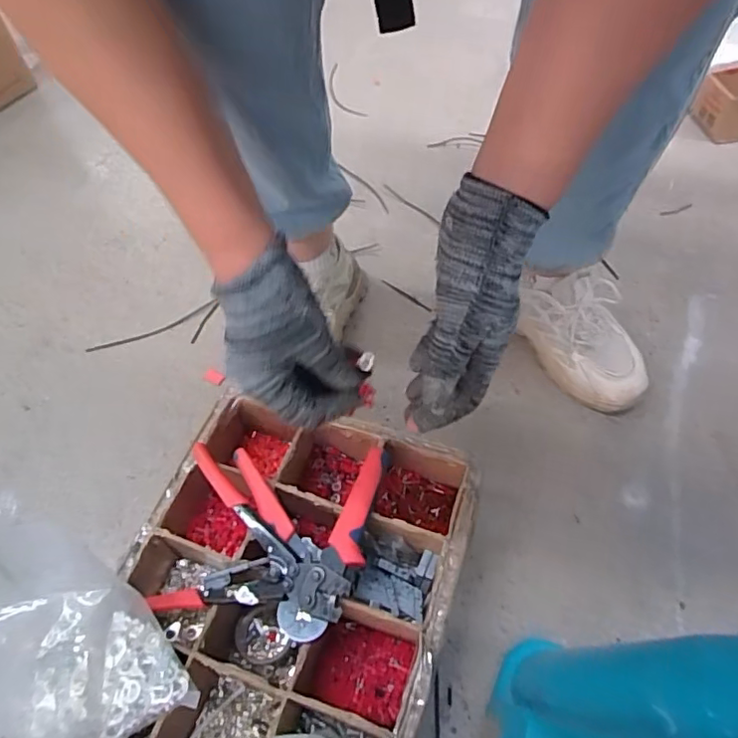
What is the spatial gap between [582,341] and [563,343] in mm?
21

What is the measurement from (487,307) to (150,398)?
0.52 meters

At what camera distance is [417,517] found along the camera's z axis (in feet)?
1.85

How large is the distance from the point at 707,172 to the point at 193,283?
804 mm

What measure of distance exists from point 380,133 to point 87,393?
0.67 metres

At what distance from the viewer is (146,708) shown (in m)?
0.42

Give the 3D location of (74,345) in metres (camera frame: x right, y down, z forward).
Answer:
(-0.391, -0.031, 0.755)

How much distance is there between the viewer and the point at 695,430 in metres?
0.65

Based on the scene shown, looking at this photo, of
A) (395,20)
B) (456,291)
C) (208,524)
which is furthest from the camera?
(208,524)

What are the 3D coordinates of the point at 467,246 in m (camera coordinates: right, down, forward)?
(0.056, -0.069, 0.320)

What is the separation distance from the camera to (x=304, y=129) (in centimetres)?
48.2

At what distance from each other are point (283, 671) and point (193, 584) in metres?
0.12

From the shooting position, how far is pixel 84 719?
42.1 cm

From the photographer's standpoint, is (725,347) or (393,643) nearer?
(393,643)

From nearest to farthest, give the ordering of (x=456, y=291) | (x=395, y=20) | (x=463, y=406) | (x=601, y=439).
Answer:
(x=456, y=291), (x=463, y=406), (x=395, y=20), (x=601, y=439)

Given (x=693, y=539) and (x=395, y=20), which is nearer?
(x=395, y=20)

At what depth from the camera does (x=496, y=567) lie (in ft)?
1.88

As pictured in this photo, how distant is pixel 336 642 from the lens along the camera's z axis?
50.9 centimetres

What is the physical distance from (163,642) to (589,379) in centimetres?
49.7

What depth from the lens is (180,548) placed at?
55.2 cm

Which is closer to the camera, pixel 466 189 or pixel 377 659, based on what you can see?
pixel 466 189

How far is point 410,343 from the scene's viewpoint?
753 millimetres

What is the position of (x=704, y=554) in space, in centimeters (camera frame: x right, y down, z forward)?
(33.4, 18.5, 56.6)
